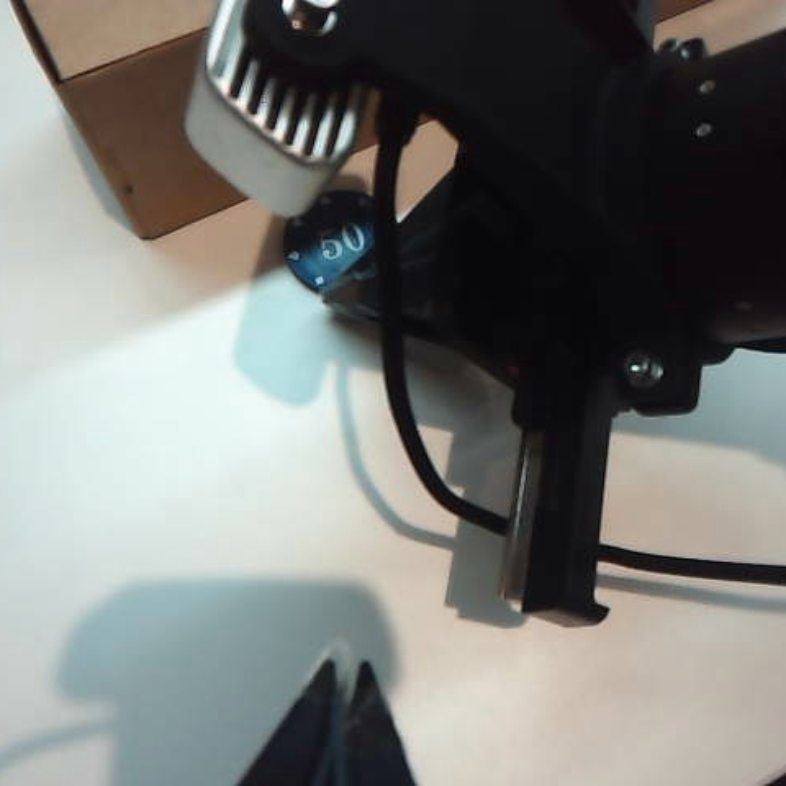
Prompt: If the gripper were to line up with the brown cardboard box at (118, 58), would it shift left or right?
A) right
B) left
Response: B

Prompt: Is the blue chip less than 16 in away from the gripper tips or not?
A) Yes
B) No
Response: A

Prompt: Up or down, going by the wrist camera, to point the end effector at the brown cardboard box at (118, 58)?
A) down
B) up
Response: B

Prompt: By how much should the gripper move forward to bring its tips level with the brown cardboard box at (118, 58)?
A) 26.7 in
B) 15.5 in
C) 9.0 in
D) 5.2 in
Response: D

